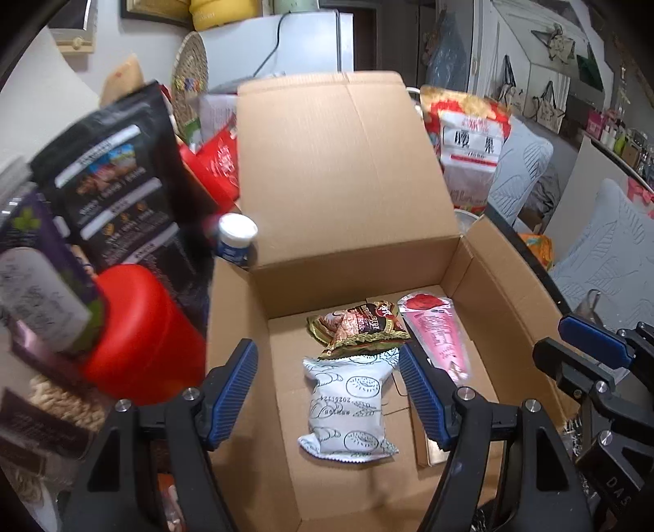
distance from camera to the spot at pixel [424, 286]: 12.4 inches
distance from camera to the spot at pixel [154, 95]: 5.3 inches
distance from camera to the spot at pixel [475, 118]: 11.0 inches
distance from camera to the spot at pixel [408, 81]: 86.4 inches
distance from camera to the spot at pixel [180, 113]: 12.8 inches
